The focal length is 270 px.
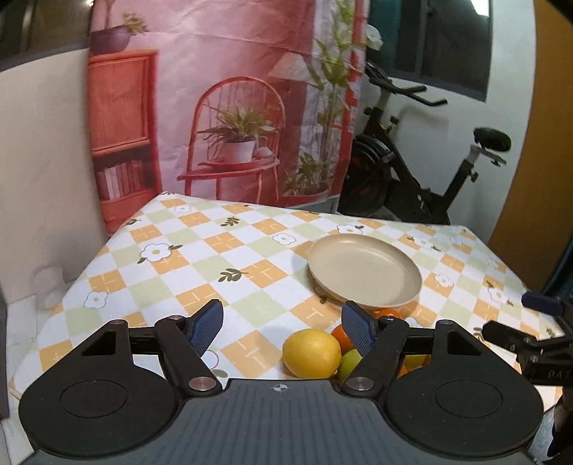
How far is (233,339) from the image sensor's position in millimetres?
302

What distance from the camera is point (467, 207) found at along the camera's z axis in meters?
1.298

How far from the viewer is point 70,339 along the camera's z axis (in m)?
0.246

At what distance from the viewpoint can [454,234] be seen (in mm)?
616

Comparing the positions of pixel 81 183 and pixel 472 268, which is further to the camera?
pixel 81 183

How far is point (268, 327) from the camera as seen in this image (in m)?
0.325

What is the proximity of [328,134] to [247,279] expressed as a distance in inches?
41.70

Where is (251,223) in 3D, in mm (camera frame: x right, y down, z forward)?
(-61, -39, 549)

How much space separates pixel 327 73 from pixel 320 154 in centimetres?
40.8

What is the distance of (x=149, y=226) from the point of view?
49.8 centimetres

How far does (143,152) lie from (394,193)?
126.4 cm

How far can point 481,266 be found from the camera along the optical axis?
0.490m

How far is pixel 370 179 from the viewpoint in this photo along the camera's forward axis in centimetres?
143.9

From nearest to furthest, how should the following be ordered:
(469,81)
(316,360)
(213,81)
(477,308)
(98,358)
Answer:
(98,358)
(316,360)
(477,308)
(213,81)
(469,81)

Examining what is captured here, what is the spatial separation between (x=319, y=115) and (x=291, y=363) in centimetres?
115.4

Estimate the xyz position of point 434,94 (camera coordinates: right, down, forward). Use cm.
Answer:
(90.7, -87.3, 122.0)

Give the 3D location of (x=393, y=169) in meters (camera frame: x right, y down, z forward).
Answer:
(0.635, -0.414, 1.391)

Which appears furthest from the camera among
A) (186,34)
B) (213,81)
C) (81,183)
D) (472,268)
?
(81,183)

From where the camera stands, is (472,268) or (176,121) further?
(176,121)

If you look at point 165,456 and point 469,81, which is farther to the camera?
point 469,81

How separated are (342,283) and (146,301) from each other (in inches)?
11.40

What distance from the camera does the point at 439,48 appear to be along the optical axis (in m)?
1.132

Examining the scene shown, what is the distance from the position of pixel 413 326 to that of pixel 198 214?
0.468m
